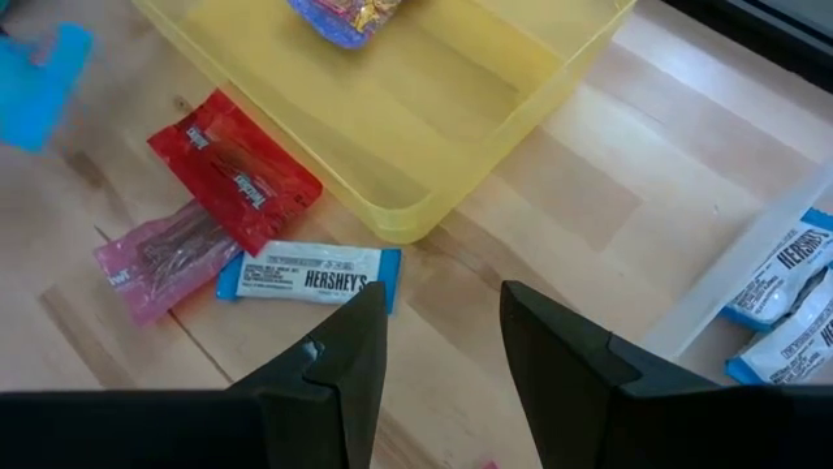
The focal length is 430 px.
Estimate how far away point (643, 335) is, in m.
0.209
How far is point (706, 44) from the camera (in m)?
0.276
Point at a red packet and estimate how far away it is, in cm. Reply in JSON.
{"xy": [234, 166], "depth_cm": 23.5}
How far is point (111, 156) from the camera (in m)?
0.252
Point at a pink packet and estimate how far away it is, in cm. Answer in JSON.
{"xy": [164, 258], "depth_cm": 22.0}
